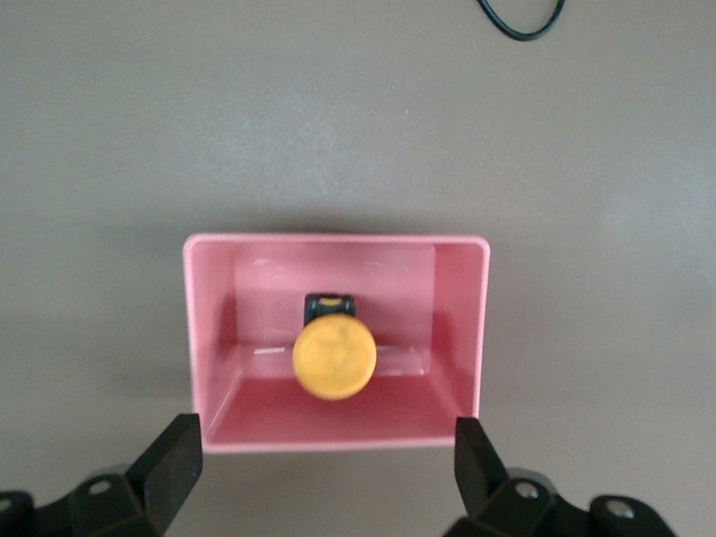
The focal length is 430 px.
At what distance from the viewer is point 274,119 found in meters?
0.259

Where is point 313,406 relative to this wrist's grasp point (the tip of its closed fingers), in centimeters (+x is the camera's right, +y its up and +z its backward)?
(-1.7, -2.2, -9.4)

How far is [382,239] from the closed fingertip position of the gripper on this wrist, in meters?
0.092

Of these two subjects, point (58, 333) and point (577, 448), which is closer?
point (58, 333)

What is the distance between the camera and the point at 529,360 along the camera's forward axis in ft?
0.989

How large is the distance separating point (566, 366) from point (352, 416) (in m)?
0.161

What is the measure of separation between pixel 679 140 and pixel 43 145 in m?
0.399

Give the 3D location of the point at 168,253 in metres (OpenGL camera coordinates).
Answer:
(-0.119, 0.010, -0.266)

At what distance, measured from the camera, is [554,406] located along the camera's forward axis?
0.309 meters

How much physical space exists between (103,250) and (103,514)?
0.203 meters

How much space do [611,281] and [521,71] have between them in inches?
6.05

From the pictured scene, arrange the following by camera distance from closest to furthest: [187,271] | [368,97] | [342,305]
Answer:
[187,271] < [342,305] < [368,97]

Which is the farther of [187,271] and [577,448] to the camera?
[577,448]

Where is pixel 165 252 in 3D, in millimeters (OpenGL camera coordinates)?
(-121, 11, -266)

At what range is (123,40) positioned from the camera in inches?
9.62

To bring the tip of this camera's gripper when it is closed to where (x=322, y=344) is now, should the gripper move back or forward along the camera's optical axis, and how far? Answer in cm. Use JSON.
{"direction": "forward", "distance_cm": 3.8}

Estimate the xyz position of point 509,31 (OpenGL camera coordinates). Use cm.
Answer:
(9.1, 14.5, -26.1)

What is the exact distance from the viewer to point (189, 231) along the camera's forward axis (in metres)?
0.265

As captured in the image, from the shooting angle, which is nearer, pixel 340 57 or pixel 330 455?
pixel 340 57

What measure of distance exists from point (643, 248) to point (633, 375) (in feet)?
0.303

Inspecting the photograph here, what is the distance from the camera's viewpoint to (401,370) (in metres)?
0.293

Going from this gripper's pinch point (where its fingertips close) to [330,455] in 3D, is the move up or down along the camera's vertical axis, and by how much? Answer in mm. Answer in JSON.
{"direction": "down", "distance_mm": 69}

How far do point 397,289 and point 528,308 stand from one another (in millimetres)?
93

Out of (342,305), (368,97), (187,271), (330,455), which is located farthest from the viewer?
(330,455)

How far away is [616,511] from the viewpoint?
0.310ft

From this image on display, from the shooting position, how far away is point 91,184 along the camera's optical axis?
25.5 centimetres

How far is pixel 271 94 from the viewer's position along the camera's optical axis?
0.842ft
